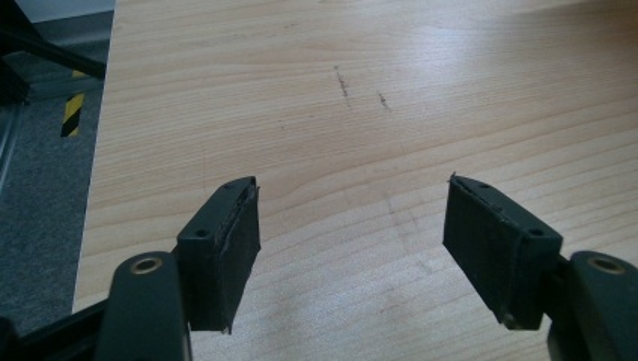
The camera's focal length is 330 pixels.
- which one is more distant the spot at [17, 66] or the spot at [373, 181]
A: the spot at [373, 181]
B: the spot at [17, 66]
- B
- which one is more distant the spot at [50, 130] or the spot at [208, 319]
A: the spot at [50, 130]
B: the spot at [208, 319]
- A
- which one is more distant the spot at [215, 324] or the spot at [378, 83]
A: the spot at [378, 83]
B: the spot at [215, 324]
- A
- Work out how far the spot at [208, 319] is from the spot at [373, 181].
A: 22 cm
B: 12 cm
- B
